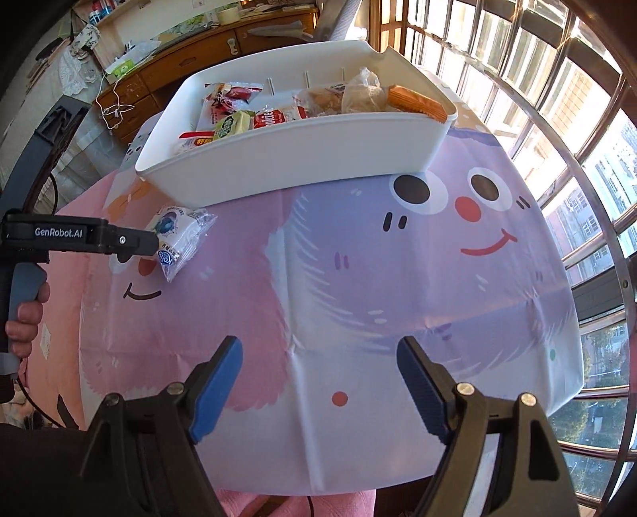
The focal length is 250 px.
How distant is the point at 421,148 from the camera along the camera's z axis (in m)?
0.194

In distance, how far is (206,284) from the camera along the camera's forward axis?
0.216 meters

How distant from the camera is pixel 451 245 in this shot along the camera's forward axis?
20.6cm

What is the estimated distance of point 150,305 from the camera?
0.215 metres

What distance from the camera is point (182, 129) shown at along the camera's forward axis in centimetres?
24.9

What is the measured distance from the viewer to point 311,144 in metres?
0.183

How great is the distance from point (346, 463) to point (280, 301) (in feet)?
0.493

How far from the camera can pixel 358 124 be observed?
0.165 meters

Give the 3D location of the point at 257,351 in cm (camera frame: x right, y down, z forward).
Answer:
(-5.1, 6.4, 19.1)

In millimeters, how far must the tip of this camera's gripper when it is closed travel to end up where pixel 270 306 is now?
86

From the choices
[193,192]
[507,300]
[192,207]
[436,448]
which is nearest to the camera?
[436,448]

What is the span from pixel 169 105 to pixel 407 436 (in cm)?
43.9

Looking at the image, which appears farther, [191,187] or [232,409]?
[191,187]

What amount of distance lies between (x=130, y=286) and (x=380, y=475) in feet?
1.062

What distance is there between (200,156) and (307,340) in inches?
7.00

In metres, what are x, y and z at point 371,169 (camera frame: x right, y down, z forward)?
(0.052, -0.105, 0.225)

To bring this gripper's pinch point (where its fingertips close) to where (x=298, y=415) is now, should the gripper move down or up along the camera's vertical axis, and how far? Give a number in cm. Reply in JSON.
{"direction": "down", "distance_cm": 7.6}

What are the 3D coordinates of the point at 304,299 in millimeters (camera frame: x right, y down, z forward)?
(-13, 21, 202)

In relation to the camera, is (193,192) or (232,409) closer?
(232,409)

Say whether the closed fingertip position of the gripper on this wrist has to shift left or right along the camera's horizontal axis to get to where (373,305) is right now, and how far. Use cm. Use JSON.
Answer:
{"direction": "right", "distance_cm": 4.3}

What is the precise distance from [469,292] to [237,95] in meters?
0.371

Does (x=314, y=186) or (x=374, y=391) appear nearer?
(x=374, y=391)

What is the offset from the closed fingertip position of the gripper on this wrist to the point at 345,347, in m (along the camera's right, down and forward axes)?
(0.019, 0.022, 0.057)

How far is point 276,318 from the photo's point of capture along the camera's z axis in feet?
0.653

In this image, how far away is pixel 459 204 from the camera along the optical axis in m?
0.220

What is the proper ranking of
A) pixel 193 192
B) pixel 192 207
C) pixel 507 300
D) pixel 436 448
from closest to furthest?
pixel 436 448, pixel 507 300, pixel 193 192, pixel 192 207

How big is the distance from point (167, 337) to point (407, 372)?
21.7 centimetres
